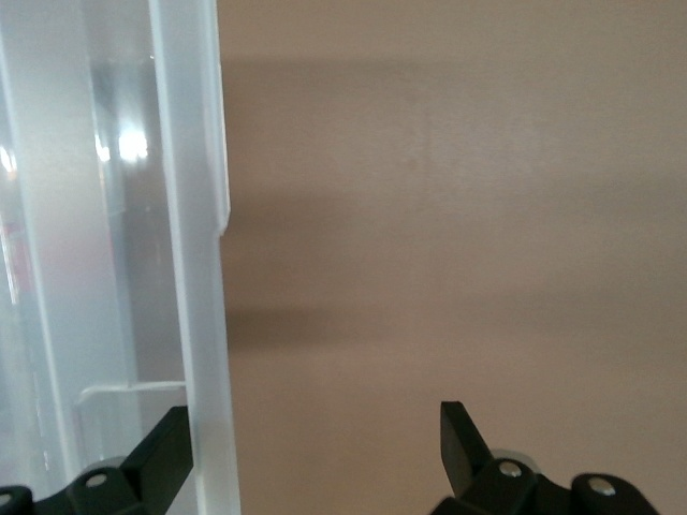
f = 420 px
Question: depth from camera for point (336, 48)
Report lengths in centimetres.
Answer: Roughly 28.2 cm.

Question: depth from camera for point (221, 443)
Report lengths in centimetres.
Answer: Roughly 14.8 cm.

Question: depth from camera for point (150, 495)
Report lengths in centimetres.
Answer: Roughly 11.5 cm.

